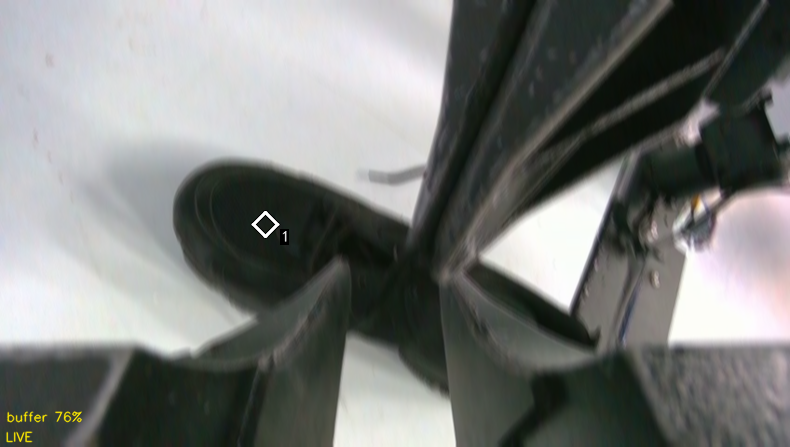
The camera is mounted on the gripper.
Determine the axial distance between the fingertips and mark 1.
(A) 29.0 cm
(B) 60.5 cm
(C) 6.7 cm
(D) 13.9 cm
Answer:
(C) 6.7 cm
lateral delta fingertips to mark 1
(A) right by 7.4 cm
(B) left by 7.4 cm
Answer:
(B) left by 7.4 cm
